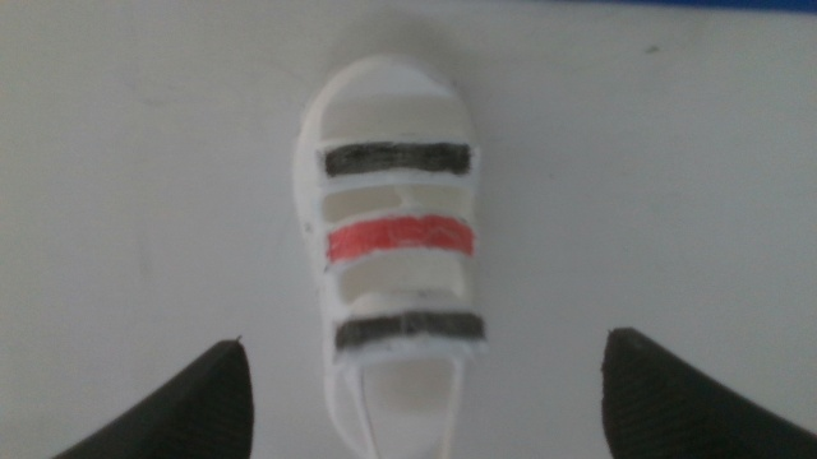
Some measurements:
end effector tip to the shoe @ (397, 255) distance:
4 centimeters
